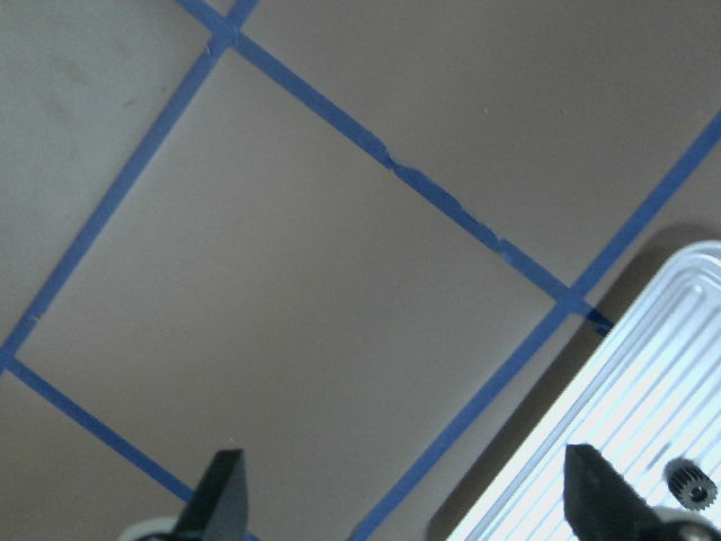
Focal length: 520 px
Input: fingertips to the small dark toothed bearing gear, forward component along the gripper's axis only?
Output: 12.6 centimetres.
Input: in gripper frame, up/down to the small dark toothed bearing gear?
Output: Down by 8.1 centimetres.
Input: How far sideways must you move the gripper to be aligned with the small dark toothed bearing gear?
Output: Right by 17.5 centimetres.
